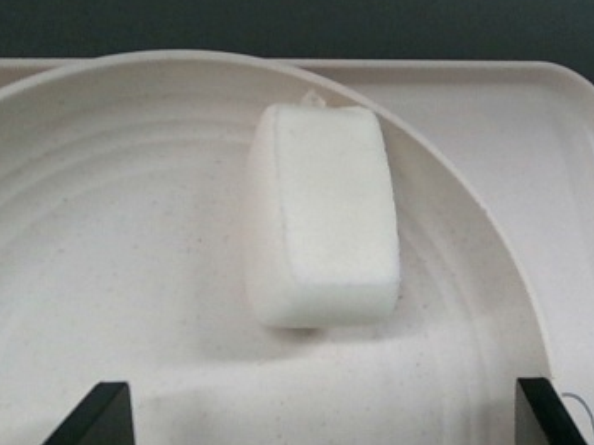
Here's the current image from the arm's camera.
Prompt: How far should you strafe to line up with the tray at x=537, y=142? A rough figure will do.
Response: Right 8 centimetres

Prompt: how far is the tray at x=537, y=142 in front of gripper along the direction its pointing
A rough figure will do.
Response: 10 centimetres

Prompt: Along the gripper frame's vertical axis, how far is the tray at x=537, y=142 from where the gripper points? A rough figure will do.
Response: Up 7 centimetres

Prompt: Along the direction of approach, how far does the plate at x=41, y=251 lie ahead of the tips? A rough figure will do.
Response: 2 centimetres

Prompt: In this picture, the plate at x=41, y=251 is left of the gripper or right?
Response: Left

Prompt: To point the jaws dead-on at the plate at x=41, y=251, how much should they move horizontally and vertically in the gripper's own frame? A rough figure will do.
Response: Left 8 centimetres / up 4 centimetres

